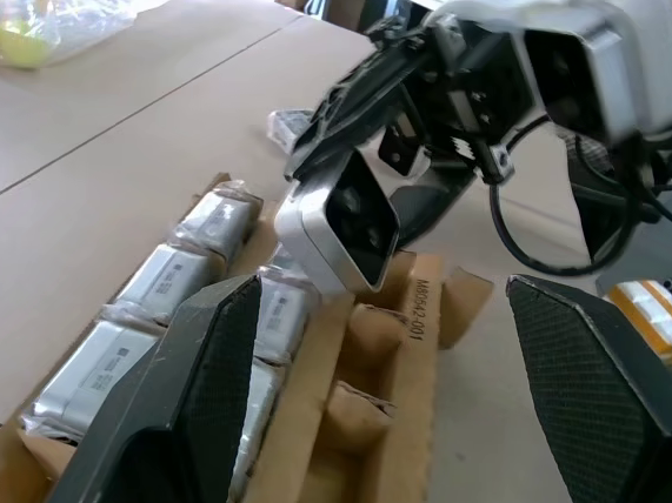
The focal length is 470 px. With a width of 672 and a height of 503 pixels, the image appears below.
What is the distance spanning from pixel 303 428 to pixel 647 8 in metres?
0.17

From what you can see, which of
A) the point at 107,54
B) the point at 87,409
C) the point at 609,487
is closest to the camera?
the point at 609,487

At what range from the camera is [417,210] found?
191mm

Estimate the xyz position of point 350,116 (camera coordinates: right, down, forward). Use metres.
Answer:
(0.005, -0.046, 0.158)

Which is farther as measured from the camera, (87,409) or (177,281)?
(177,281)

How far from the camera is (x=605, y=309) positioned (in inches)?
2.96

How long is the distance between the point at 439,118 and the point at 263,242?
10.2 cm

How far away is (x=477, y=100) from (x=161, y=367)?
152mm

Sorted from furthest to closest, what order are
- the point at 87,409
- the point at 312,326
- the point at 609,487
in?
the point at 312,326 → the point at 87,409 → the point at 609,487

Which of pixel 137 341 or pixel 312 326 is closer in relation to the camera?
pixel 137 341

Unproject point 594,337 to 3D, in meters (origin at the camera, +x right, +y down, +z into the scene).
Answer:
(0.039, 0.013, 0.069)

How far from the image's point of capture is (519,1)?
0.518 feet

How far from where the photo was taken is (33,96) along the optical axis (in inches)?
12.71

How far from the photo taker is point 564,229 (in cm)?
38.8

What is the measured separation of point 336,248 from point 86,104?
28.1 centimetres

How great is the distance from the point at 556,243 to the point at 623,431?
1.107ft

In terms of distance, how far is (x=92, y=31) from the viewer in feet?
1.20

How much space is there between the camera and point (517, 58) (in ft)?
0.54

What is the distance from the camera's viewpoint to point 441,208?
0.641 feet

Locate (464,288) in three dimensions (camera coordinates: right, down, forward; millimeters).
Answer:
(66, 19, 238)

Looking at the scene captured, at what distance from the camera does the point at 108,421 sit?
6.0cm

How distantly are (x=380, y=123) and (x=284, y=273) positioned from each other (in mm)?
77

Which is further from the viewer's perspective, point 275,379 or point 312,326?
point 312,326
